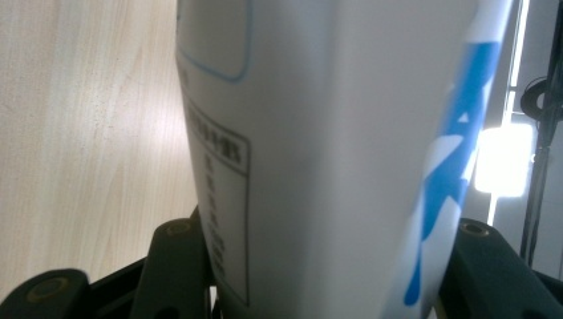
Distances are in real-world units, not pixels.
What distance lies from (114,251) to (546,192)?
88.07 inches

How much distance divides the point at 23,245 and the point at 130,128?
0.321ft

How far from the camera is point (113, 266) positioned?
0.206 metres

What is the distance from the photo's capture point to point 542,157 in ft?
5.430

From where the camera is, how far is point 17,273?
0.134 m

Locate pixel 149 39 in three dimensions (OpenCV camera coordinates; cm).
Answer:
(-10.2, -9.3, 22.2)

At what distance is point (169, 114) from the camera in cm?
26.7

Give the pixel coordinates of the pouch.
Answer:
[332,145]

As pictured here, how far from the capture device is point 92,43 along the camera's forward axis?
6.47 inches

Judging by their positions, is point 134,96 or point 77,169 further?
point 134,96

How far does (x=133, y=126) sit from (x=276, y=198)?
19.6 centimetres

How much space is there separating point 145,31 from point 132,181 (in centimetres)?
11.3

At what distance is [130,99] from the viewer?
20.6 centimetres

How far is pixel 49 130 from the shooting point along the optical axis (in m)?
0.143

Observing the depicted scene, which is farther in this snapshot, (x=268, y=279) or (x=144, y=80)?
(x=144, y=80)

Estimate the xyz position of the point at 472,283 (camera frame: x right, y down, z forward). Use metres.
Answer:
(0.041, 0.026, 0.061)

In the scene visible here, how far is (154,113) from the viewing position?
24.0 cm

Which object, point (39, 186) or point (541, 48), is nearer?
point (39, 186)
